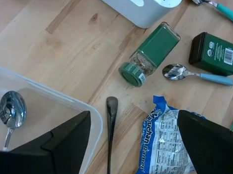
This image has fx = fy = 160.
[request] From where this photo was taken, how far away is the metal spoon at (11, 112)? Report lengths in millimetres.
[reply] Its depth is about 205 mm.
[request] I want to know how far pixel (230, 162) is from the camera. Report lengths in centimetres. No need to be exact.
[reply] Looks like 6 cm.
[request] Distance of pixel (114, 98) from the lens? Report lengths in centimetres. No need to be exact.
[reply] Close to 26 cm.
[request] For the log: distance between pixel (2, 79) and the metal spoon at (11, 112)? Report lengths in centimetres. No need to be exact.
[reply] Around 6 cm.
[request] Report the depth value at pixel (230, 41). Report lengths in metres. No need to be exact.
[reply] Roughly 0.33 m.
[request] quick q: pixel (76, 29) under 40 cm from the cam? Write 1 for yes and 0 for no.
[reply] 1
